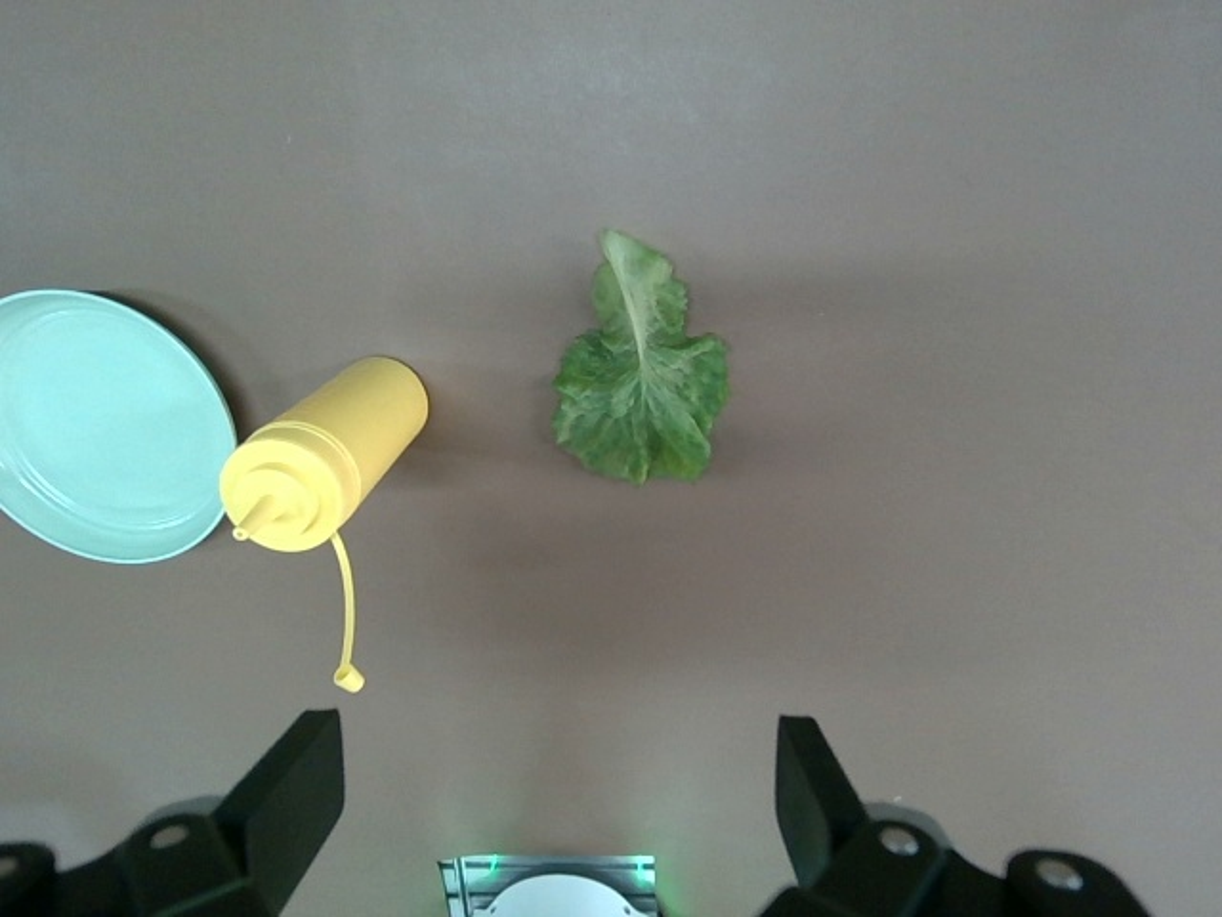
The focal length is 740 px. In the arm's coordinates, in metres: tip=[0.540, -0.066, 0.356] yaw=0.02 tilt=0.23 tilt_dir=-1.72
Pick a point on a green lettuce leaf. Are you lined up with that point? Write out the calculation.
Green lettuce leaf: pixel (642, 386)
Where the gripper would land: (613, 373)
Error right in the picture ≈ 0.019 m
Error up in the picture ≈ -0.007 m
Picture right, in the arm's axes = (cos(yaw), sin(yaw)) = (cos(0.02), sin(0.02)) = (1.000, 0.020)
Picture up, in the arm's axes = (-sin(yaw), cos(yaw)) = (-0.020, 1.000)
Move = error right × picture right + error up × picture up = 0.019 × (1.000, 0.020) + (-0.007) × (-0.020, 1.000) = (0.019, -0.007) m
New position = tip + move = (0.540, -0.066) + (0.019, -0.007) = (0.559, -0.073) m
Length of the move = √(0.019² + (-0.007)²) = 0.02025 m
Lined up (within 0.02 m)? 0.02025 ≥ 0.02, so no
